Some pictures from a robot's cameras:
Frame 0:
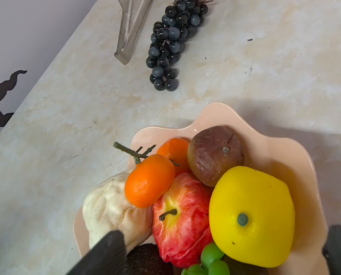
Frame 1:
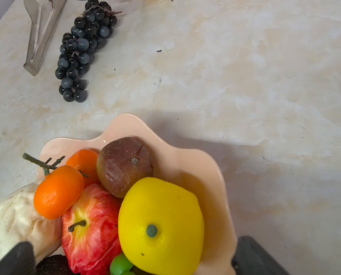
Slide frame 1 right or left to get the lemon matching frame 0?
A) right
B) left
A) right
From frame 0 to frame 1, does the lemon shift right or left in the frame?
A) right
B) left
B) left
